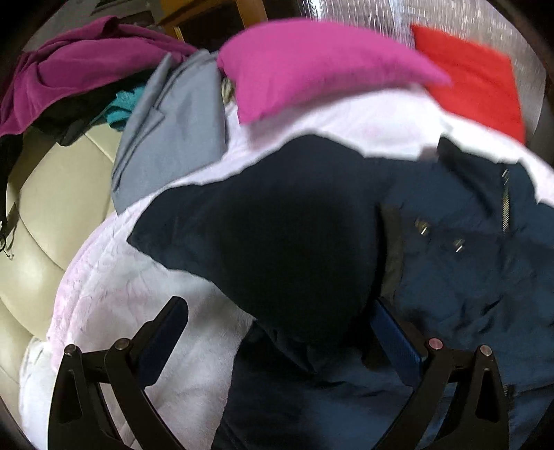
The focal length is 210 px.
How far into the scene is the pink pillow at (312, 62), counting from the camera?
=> 21.1 cm
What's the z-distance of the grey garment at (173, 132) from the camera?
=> 33.7 cm
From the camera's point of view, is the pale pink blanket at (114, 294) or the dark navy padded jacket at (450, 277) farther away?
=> the pale pink blanket
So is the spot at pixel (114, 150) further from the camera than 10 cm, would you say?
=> yes
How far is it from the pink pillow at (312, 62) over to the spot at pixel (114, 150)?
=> 42.9 cm
